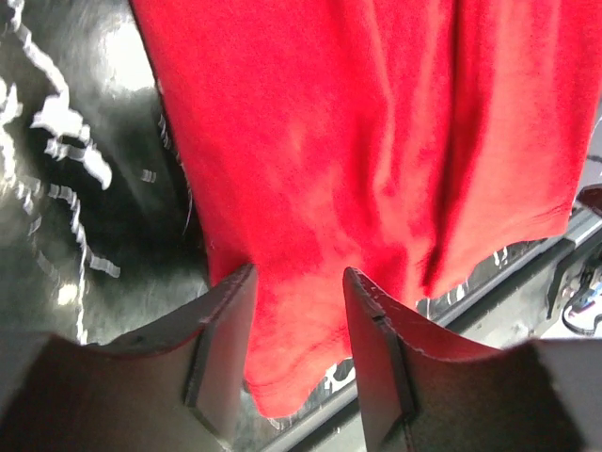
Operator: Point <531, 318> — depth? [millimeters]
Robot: About 366 mm.
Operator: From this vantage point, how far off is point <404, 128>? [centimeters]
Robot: 15.9 cm, roughly.
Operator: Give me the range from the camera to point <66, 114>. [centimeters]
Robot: About 9.9 cm from the camera.
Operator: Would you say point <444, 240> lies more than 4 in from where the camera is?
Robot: Yes
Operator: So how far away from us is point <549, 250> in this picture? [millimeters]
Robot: The depth is 346 mm.
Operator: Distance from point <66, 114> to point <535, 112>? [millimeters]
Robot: My estimate is 217 mm.
